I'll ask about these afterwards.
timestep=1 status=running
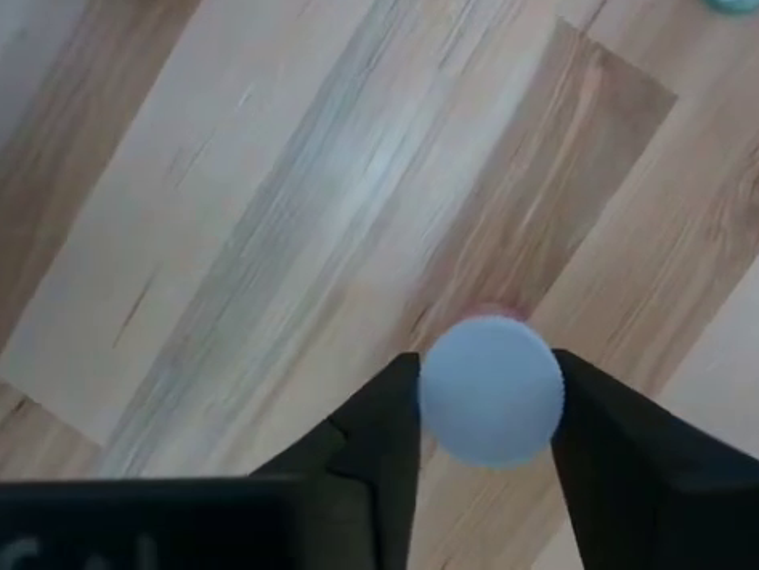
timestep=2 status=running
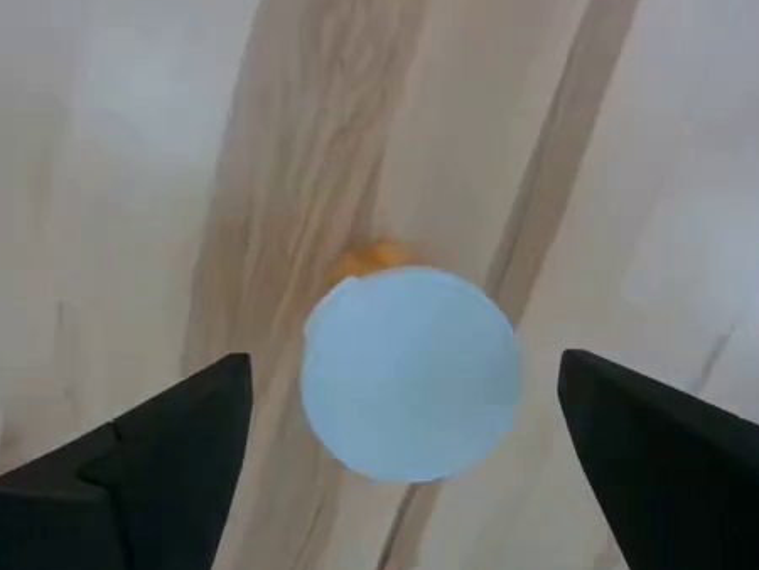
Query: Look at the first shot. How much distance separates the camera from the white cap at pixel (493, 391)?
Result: approximately 3.7 inches
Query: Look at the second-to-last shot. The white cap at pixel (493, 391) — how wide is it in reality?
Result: approximately 1.1 inches
